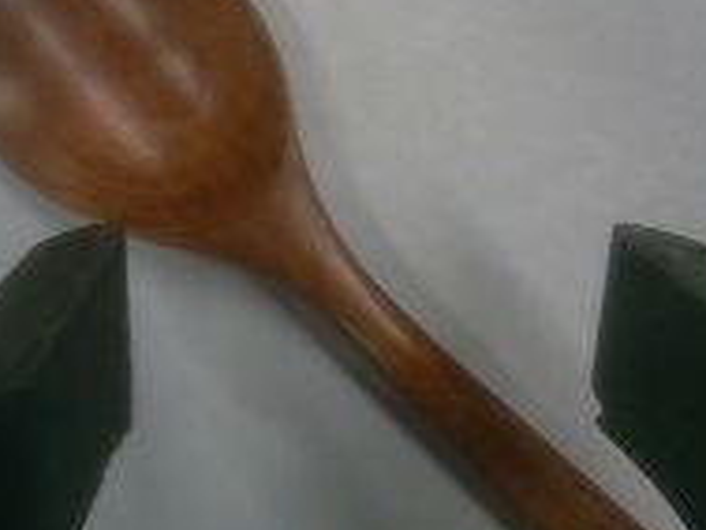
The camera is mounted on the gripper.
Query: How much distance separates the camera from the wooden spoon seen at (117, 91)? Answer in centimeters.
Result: Approximately 10.5 centimeters.
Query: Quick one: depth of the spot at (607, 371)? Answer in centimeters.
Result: That's 9.7 centimeters.
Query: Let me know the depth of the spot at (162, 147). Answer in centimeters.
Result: Estimated at 10.7 centimeters.
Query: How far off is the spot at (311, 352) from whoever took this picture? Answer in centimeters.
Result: That's 12.8 centimeters.
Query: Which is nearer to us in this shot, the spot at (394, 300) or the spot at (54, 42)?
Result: It's the spot at (54, 42).
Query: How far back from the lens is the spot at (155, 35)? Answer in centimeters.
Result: Its depth is about 10.5 centimeters.
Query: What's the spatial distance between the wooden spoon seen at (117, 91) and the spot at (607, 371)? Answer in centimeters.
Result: 7.0 centimeters
